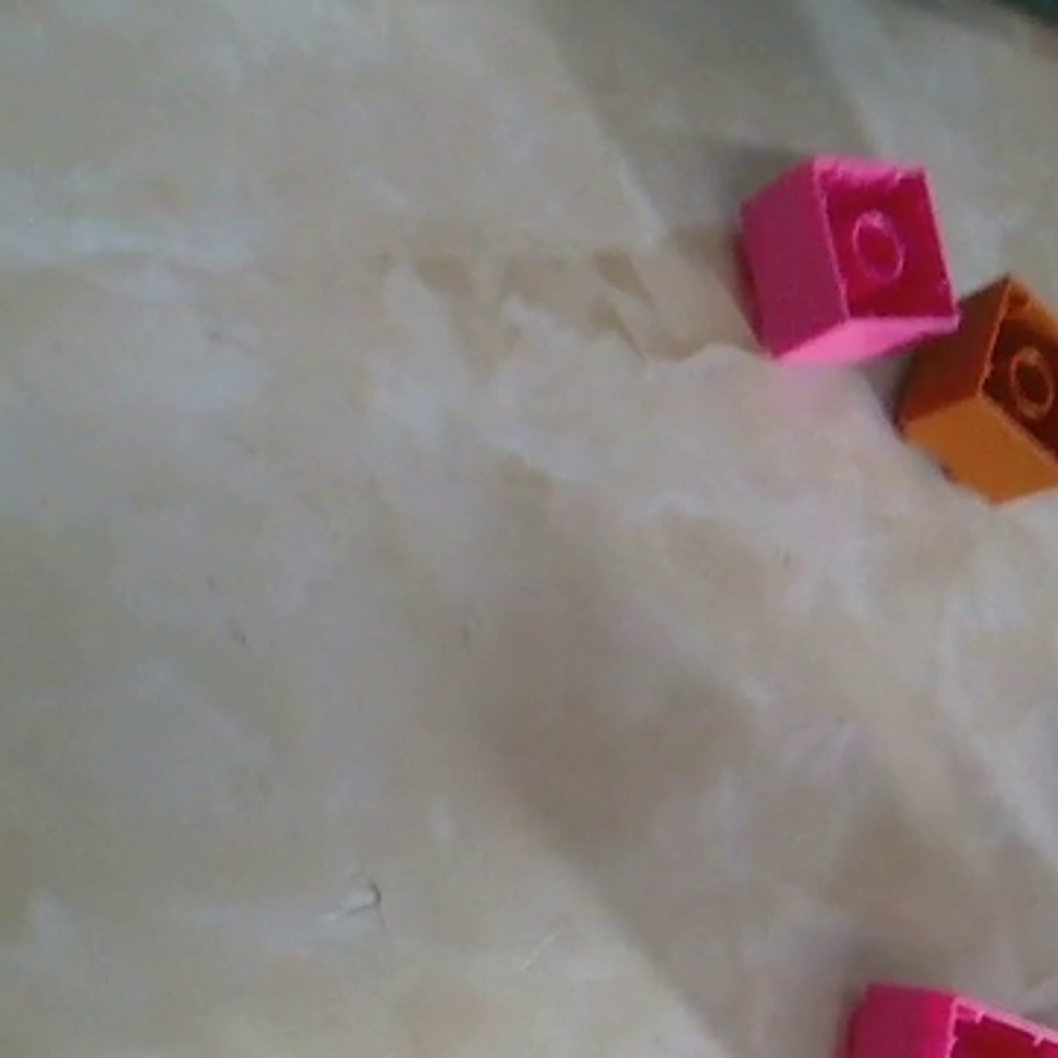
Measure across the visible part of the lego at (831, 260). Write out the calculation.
Real span ≈ 3.7 cm
Opposite edges: (750, 280), (938, 234)
Apparent span = √((938 - 750)² + (280 - 234)²) = 194 px
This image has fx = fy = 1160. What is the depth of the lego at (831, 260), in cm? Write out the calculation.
Distance from the camera = focal length · real span / apparent span = 1160 · 3.7 / 194 = 22.1 cm
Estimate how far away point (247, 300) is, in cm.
17.3
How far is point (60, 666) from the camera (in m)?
0.15
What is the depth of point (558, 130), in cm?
20.7
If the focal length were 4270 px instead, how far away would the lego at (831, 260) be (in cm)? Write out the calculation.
Distance from the camera = focal length · real span / apparent span = 4270 · 3.7 / 194 = 81.4 cm
